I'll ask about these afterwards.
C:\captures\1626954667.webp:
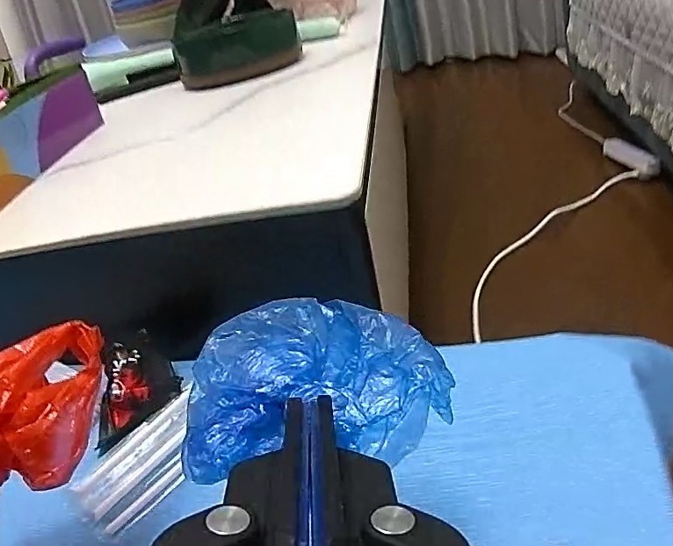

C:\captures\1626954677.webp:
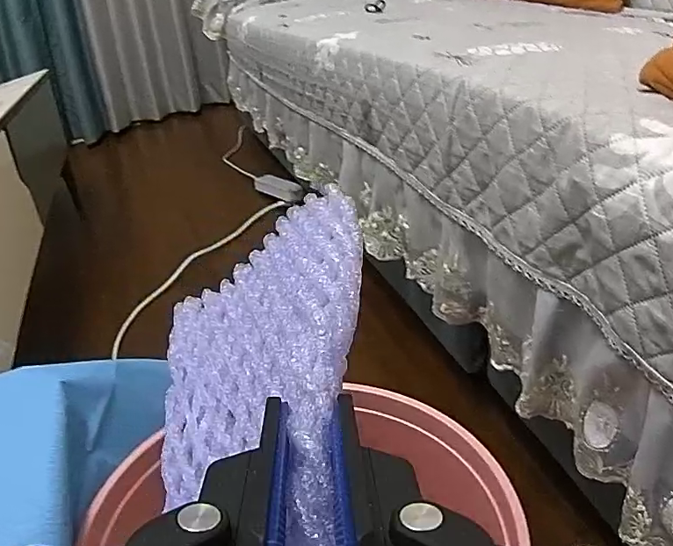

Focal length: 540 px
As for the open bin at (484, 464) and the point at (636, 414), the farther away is the point at (636, 414).
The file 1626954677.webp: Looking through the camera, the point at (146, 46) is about 1915mm away.
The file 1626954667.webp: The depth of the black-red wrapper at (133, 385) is 297mm.
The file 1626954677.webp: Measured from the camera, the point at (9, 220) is 691mm away.
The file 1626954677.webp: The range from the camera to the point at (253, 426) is 138mm.
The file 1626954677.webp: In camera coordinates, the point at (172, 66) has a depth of 1991mm.
